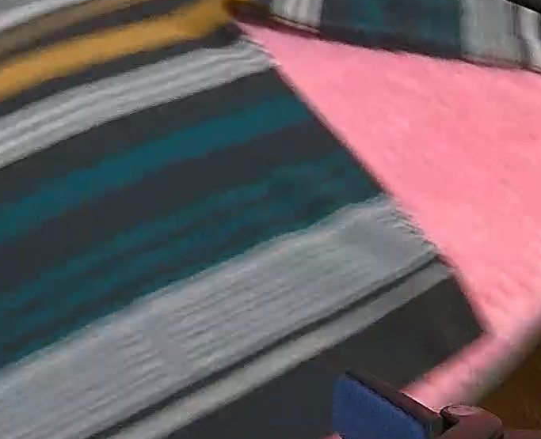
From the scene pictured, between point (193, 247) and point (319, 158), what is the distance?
137mm

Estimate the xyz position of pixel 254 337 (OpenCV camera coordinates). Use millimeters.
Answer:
(-10, 82, 407)

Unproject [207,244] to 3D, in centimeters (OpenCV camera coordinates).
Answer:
(-4.7, 1.8, 43.8)

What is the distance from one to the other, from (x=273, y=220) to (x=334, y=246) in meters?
0.052

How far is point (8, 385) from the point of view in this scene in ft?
1.179

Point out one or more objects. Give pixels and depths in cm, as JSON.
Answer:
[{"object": "sweater", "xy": [112, 174], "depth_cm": 45.6}]

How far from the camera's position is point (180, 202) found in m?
0.453

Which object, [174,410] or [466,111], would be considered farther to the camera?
[466,111]

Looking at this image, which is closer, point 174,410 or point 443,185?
point 174,410

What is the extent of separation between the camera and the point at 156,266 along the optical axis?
1.385ft

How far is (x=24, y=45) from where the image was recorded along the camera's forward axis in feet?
1.696

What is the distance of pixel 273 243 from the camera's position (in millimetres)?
448

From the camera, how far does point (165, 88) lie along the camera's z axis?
51.0cm

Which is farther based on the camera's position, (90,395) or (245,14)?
(245,14)

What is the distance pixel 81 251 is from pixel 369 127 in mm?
277

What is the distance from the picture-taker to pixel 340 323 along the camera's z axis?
42.3 cm

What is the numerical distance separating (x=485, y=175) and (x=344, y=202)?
150 millimetres

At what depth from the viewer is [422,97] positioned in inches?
22.02
